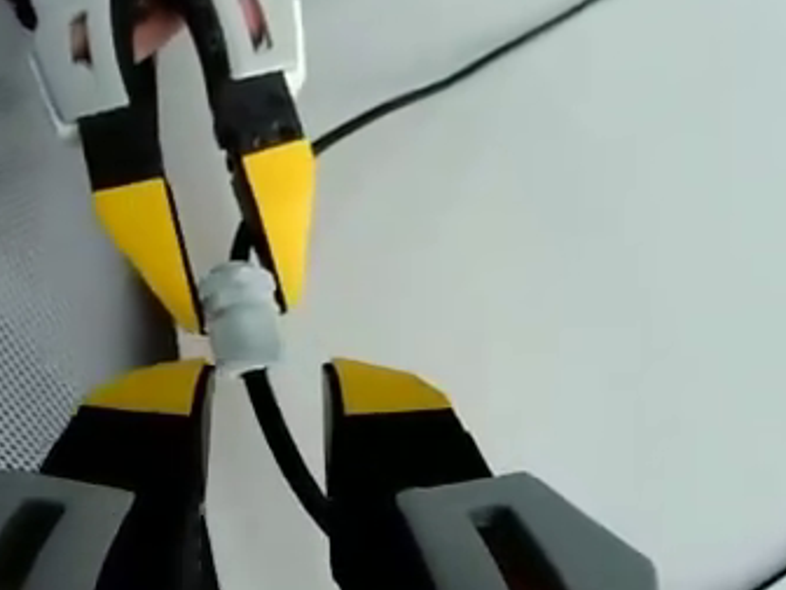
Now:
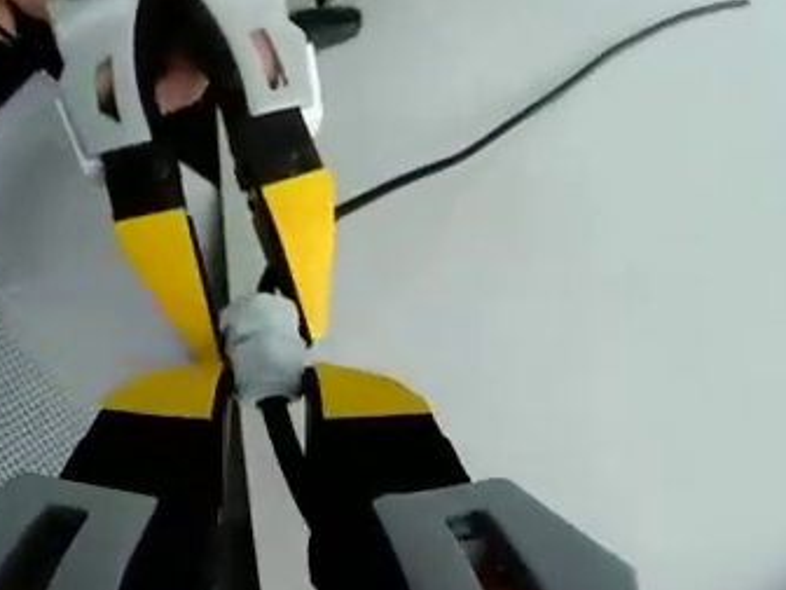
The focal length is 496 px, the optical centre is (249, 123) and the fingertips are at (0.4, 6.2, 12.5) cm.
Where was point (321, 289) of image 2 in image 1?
[299, 260]
